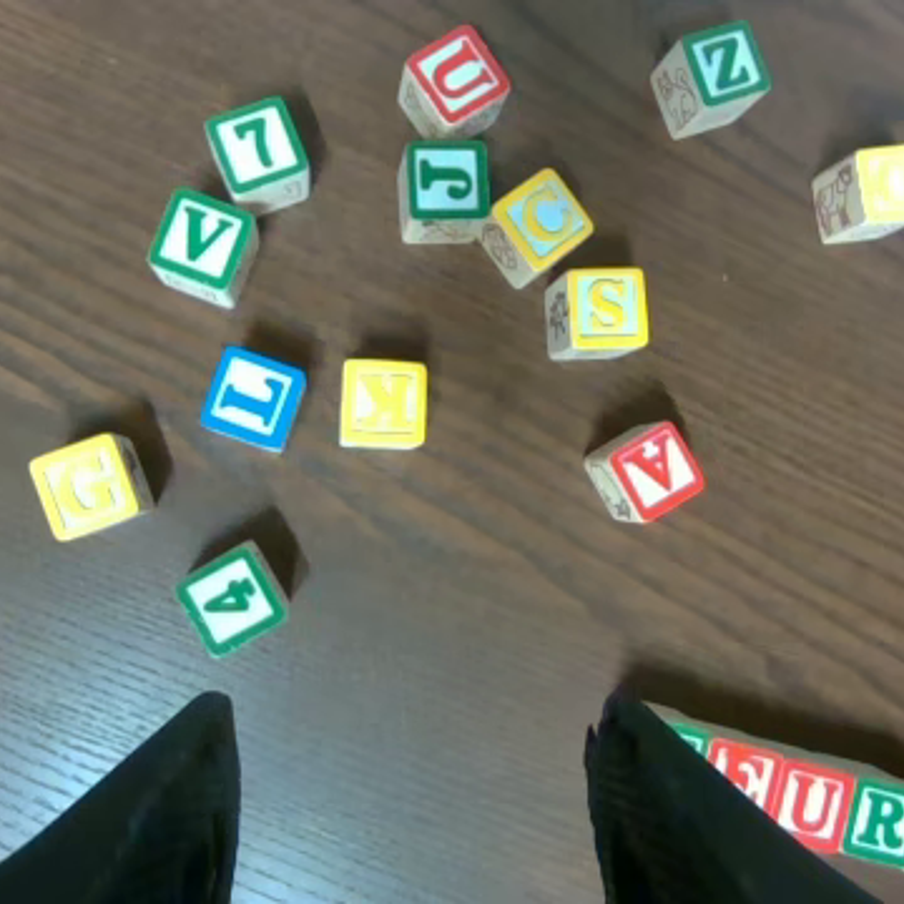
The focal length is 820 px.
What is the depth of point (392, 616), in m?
0.321
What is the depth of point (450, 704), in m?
0.322
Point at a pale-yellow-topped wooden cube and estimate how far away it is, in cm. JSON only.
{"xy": [538, 227], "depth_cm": 30.3}
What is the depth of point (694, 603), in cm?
33.5
